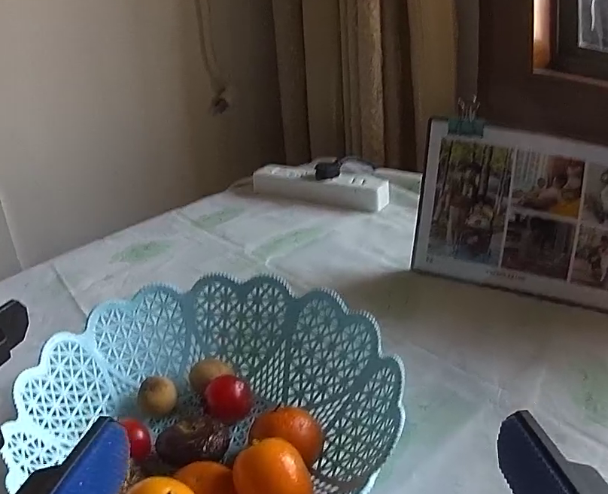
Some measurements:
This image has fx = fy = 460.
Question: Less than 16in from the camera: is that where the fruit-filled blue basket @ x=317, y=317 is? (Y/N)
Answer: Y.

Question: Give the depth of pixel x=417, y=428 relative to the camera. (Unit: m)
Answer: 0.254

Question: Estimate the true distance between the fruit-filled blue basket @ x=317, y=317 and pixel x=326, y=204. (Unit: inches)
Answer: 12.2

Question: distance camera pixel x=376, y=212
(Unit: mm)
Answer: 559

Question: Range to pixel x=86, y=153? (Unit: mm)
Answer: 760

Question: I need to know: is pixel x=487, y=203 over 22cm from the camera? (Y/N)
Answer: Y.

